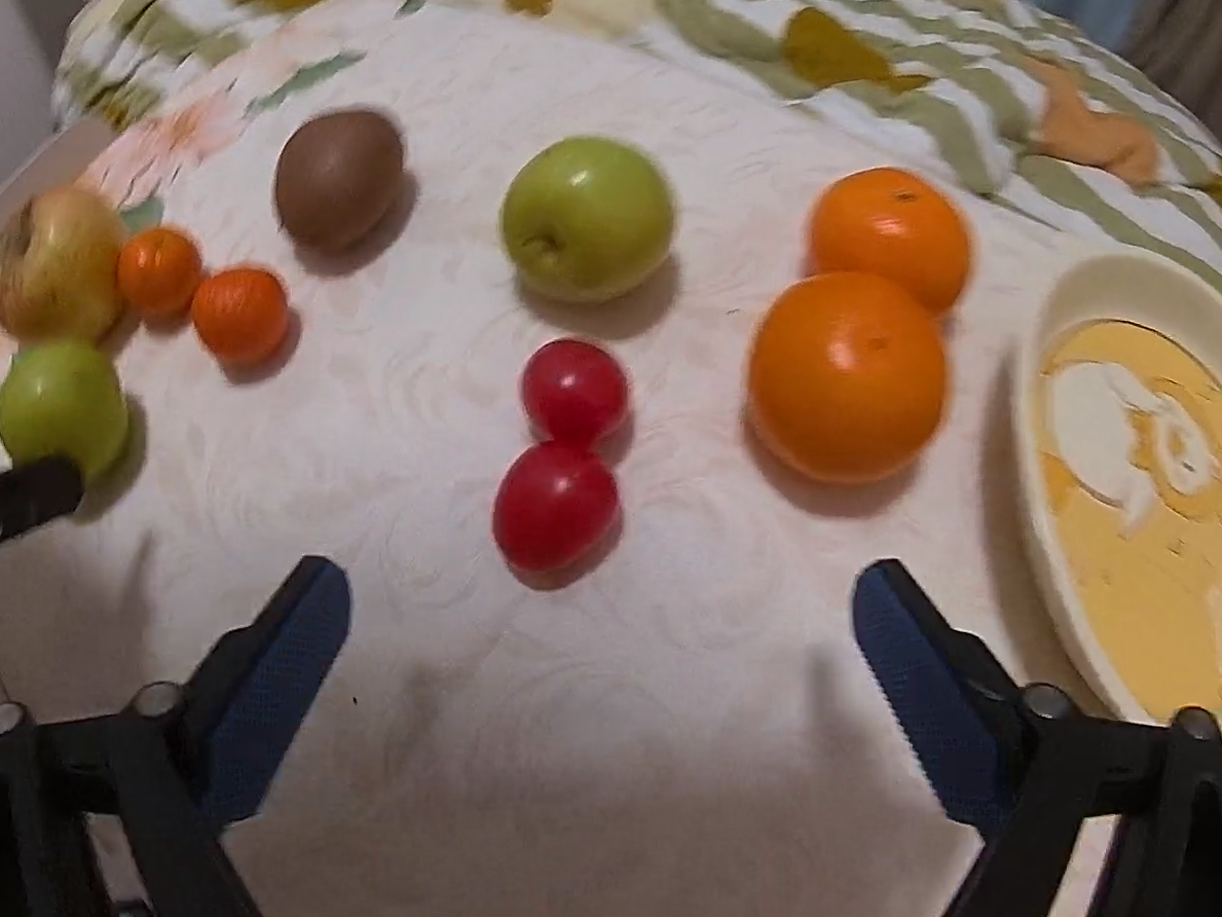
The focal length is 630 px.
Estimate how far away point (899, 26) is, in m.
0.674
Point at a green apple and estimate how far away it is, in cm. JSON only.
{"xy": [587, 220], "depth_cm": 17.3}
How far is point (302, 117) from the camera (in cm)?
27.6
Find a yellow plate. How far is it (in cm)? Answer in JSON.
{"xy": [1112, 434], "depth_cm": 17.3}
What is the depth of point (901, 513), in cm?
17.0
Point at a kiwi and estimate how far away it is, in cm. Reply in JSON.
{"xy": [336, 188], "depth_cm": 20.0}
